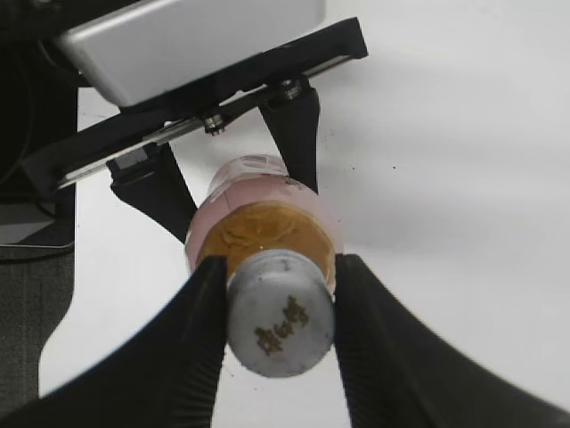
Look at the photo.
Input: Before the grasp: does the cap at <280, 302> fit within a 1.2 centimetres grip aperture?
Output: No.
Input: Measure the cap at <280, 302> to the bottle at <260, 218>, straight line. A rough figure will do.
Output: 4 centimetres.
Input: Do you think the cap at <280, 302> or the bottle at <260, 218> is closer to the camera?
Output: The cap.
